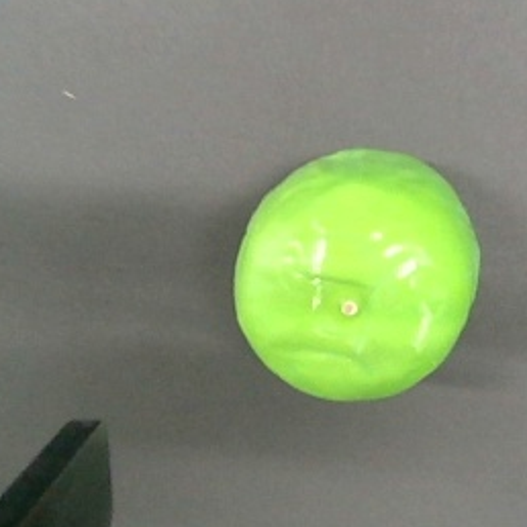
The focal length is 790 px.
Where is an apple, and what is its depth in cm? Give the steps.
Location: (358, 276)
Endpoints: (243, 236), (469, 312)
Apparent span = sqrt((469 - 243)^2 + (312 - 236)^2) = 238 px
Physical span: about 7.0 cm
Depth = focal length * physical span / apparent span = 790 * 7.0 / 238 = 23.2 cm
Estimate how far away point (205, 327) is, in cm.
29.5
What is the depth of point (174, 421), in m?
0.300
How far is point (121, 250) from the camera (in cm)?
29.1
